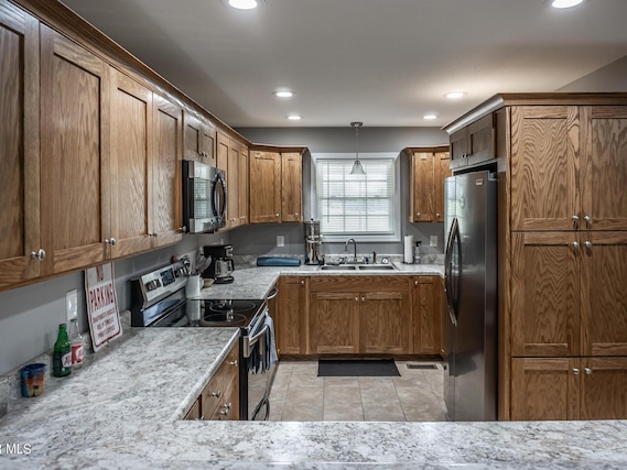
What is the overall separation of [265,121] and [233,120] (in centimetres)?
33

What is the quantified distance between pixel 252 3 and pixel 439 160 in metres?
3.45

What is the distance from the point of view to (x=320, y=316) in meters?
4.79

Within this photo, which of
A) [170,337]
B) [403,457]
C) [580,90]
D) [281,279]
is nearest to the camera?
[403,457]

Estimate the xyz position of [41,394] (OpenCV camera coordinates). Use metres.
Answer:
(-0.95, 0.56, 1.70)

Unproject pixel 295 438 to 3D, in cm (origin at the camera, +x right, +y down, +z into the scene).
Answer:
(-5, 53, 124)

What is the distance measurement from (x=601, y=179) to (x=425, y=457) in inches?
85.7

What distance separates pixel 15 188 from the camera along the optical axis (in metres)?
1.29

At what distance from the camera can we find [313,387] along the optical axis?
413cm

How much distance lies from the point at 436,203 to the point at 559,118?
103 inches

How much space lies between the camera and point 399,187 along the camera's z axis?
18.0 ft

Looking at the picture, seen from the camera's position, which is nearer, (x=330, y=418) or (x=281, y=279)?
(x=330, y=418)

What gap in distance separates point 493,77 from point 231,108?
2.29 meters

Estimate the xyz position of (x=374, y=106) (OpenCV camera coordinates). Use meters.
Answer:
(0.55, -1.17, 4.33)

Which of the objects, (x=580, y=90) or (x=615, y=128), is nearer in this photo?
(x=615, y=128)

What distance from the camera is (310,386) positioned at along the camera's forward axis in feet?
13.6

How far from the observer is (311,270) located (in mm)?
4932

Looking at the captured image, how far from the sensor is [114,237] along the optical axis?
188 centimetres

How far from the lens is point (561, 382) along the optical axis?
267 centimetres

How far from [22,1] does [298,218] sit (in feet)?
13.2

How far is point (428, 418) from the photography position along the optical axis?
349 centimetres

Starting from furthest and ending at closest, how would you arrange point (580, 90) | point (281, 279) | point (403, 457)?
point (281, 279), point (580, 90), point (403, 457)

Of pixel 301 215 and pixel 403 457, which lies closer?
pixel 403 457
